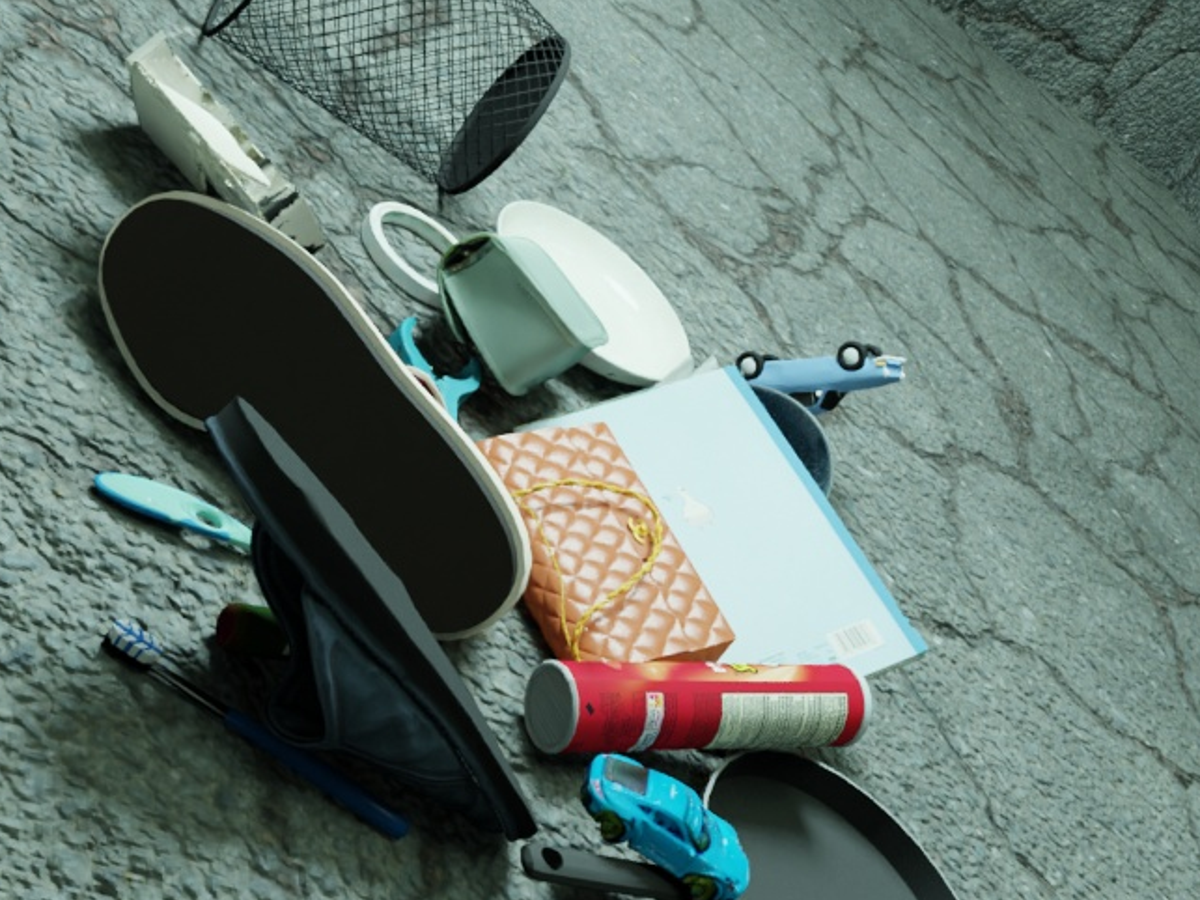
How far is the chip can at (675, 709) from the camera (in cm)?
97.7
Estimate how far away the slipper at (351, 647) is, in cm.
79.5
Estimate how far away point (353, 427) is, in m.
0.889
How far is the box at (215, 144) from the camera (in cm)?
100.7
